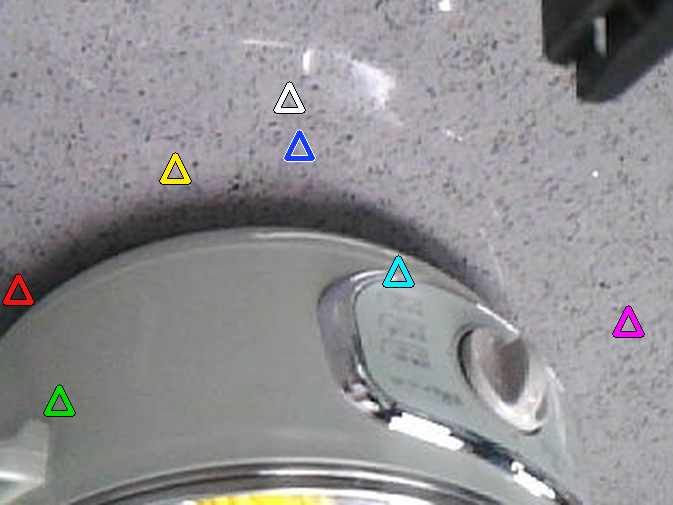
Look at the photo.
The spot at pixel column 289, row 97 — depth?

38.2 cm.

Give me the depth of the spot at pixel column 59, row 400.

33.9 cm.

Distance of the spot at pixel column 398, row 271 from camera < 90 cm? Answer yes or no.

Yes.

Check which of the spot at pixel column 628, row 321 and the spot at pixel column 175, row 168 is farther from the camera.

The spot at pixel column 628, row 321.

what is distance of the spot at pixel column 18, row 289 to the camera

42.4 cm.

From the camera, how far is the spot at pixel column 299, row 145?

39.5 cm.

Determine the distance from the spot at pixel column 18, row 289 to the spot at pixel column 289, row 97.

13.8 cm.

